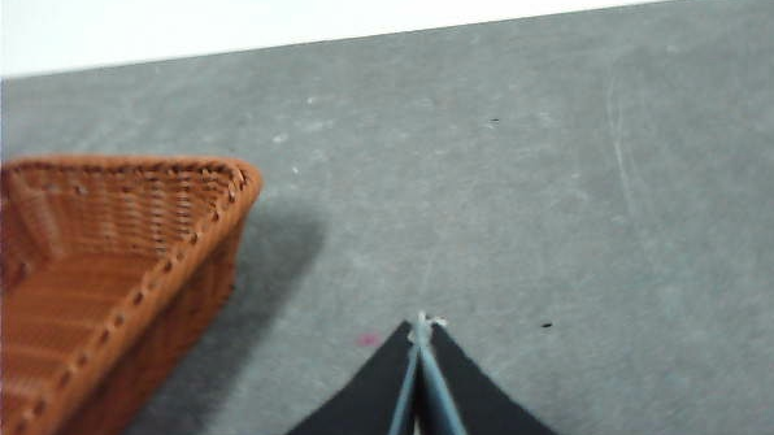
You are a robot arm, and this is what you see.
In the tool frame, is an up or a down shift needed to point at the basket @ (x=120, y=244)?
Down

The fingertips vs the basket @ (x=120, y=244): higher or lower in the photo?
Lower

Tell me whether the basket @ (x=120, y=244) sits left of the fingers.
Yes

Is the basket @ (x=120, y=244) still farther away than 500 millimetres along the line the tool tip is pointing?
No

